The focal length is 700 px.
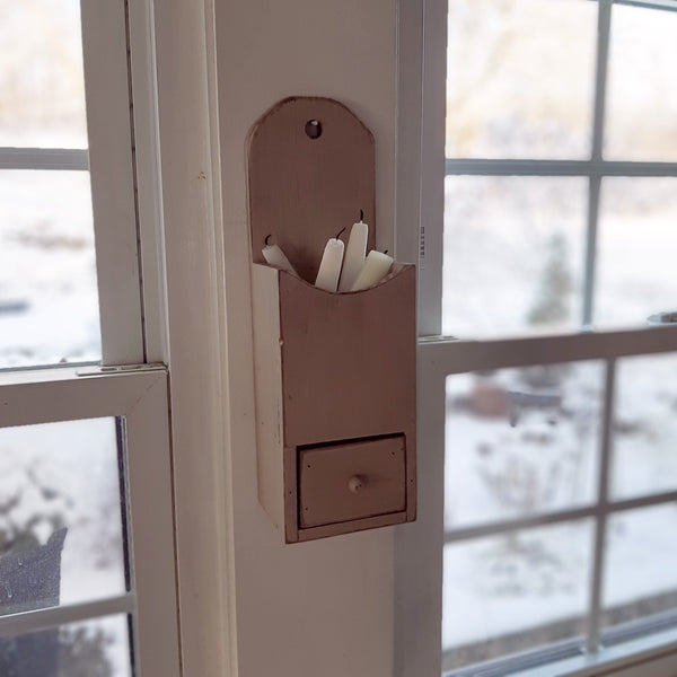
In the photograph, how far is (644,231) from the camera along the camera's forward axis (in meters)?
1.09

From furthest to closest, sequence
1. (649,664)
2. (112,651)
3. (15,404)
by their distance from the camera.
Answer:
(649,664) > (112,651) > (15,404)

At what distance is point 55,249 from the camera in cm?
79

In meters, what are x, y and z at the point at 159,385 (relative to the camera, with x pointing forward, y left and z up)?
(0.79, 0.20, -0.05)

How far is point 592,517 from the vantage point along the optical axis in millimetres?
1117

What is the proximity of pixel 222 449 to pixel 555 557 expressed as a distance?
2.00 feet

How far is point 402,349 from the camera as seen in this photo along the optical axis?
0.69 m

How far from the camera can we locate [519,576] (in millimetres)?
1100

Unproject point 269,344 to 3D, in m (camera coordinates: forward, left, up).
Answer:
(0.69, 0.07, -0.01)

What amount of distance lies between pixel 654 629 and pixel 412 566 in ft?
1.73

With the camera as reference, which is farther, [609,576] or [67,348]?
[609,576]

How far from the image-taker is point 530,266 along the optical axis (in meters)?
1.03

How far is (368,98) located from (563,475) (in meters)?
0.65

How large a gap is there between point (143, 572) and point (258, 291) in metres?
0.37

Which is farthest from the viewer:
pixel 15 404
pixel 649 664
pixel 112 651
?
pixel 649 664

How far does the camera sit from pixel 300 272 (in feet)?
2.53

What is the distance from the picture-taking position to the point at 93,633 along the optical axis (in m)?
0.86

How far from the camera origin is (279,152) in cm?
74

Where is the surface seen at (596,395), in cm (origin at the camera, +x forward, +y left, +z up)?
(109, -40, -9)

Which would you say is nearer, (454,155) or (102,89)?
(102,89)

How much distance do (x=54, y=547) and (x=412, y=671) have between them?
50 cm

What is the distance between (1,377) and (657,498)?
1.00 m
